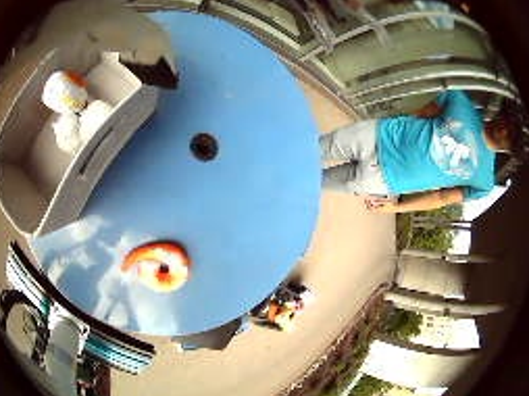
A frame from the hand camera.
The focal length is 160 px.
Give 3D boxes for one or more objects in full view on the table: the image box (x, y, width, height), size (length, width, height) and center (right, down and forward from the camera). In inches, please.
orange shrimp toy: [121, 242, 69, 50]; [5.3, 4.8, 1.8]; [-9.1, 5.7, 11.1] in

